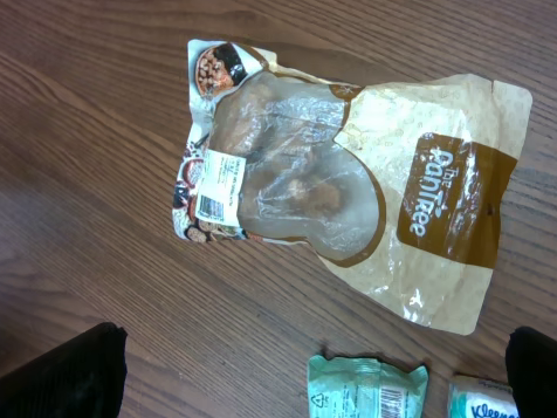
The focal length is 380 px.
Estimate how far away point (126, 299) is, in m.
0.32
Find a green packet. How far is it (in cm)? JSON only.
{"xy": [360, 388], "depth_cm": 24.7}
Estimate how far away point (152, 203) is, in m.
0.31
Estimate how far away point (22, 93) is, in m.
0.34
